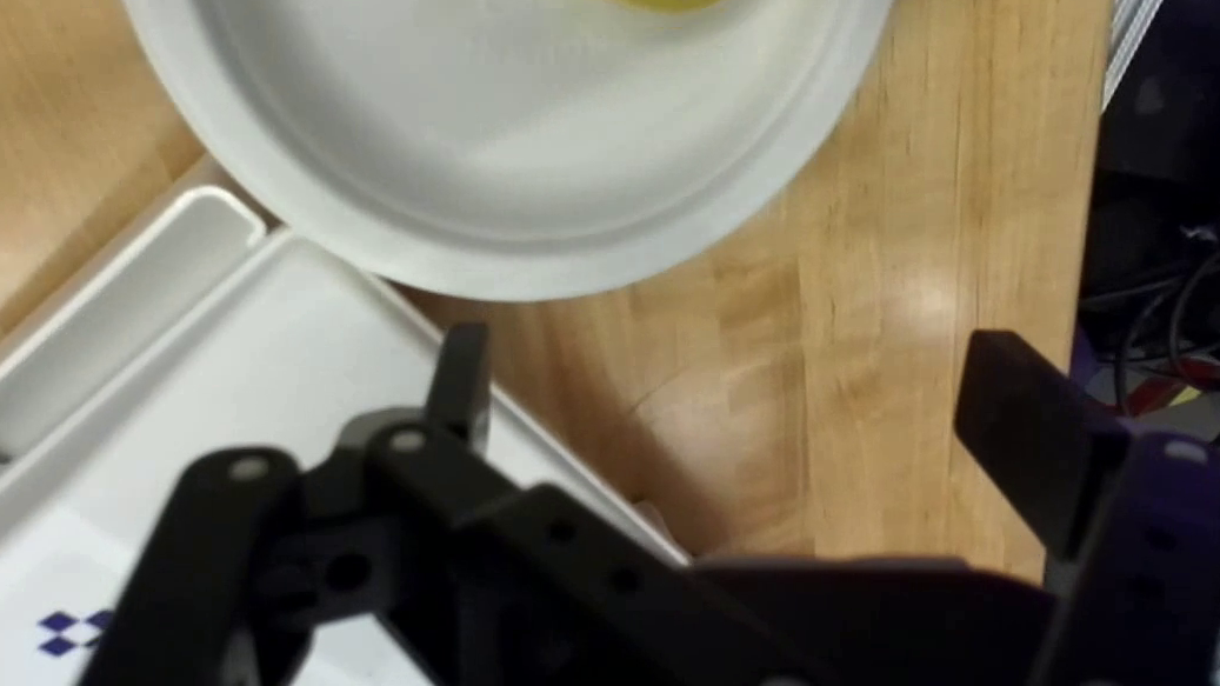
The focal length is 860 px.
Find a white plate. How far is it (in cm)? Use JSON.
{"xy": [474, 122], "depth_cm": 18.1}
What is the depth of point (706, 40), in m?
0.188
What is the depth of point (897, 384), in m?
0.288
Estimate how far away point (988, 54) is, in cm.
24.1
